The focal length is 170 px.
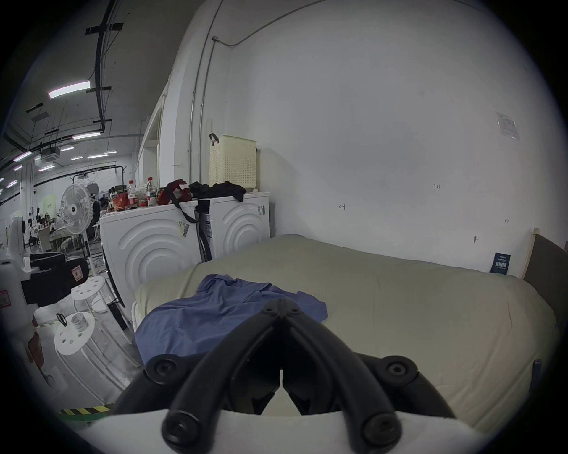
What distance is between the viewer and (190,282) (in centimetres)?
64.4

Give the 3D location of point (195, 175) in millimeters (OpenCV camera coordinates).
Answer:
(-992, -578, 1654)

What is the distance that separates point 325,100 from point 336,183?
0.665m

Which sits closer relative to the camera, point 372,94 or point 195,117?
point 372,94

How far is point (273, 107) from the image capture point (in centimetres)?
131.6

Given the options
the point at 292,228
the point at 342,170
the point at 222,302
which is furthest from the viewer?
the point at 292,228

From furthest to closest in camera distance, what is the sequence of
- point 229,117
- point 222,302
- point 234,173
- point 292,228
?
point 229,117 → point 292,228 → point 234,173 → point 222,302

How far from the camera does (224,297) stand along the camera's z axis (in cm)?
55.8

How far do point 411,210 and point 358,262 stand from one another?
49.1 cm

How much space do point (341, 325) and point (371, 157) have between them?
0.993 metres

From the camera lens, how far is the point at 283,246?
1.102m

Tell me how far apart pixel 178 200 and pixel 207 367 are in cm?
96.9

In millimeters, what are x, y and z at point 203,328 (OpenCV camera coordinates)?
(-240, 303, 407)

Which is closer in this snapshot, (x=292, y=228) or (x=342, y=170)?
(x=342, y=170)

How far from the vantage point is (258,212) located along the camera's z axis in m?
1.315

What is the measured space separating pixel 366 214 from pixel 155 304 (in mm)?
1246

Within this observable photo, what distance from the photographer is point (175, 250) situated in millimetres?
816

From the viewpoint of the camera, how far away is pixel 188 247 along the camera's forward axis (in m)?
0.876

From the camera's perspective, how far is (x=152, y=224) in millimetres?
692

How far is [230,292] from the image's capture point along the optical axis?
589 millimetres

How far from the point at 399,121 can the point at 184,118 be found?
199.8cm

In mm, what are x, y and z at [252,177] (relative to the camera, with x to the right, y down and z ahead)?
(-284, -451, 1466)

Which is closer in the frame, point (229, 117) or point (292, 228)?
point (292, 228)
